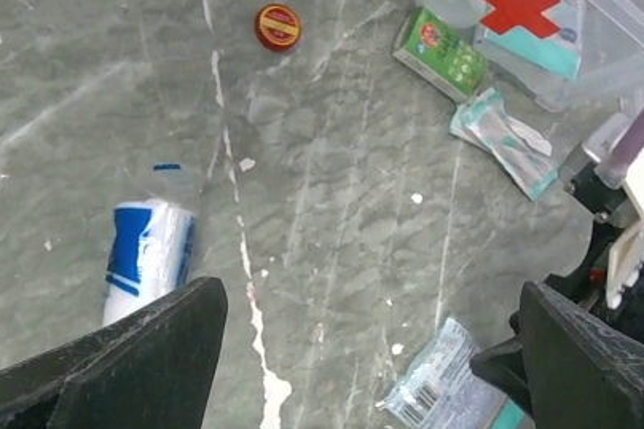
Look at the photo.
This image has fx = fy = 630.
<question>Suppose the photo is turned upside down. Does the red cross end up nearer the bottom than the white plastic packet at [483, 123]?</question>
<answer>yes</answer>
<question>Say someone nudges the white plastic packet at [483, 123] straight toward the middle of the picture. Would it slide left or right?</question>
<answer>left</answer>
